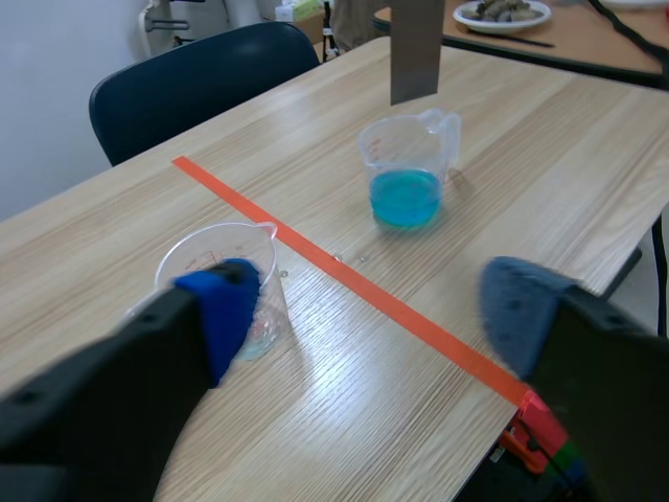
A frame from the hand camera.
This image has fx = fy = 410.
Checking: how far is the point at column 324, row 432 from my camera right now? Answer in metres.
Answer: Around 0.305 metres.
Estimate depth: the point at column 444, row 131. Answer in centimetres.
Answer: Around 40.9 centimetres.
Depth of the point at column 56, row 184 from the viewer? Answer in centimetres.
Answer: Around 131.8 centimetres.
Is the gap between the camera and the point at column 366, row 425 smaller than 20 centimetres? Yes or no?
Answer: No.
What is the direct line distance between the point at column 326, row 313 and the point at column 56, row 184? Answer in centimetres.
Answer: Around 133.4 centimetres.
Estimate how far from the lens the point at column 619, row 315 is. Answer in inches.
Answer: Around 3.4 inches.
